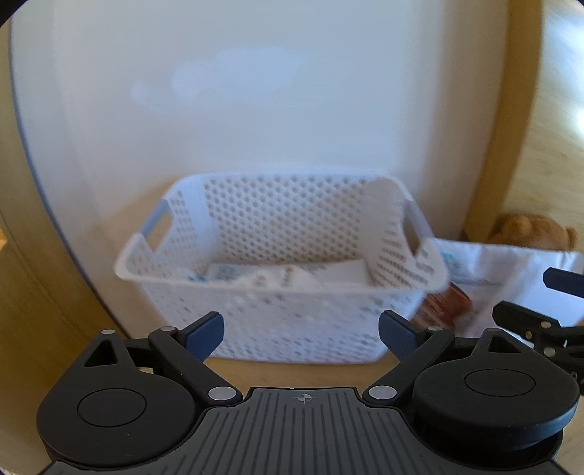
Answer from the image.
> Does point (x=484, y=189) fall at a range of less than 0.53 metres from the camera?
Yes.
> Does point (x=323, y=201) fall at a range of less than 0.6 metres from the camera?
Yes.
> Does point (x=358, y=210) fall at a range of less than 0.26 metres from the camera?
No.
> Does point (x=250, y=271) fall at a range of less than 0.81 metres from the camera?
Yes.
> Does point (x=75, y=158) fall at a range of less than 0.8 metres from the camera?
Yes.
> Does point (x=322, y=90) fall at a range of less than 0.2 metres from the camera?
No.
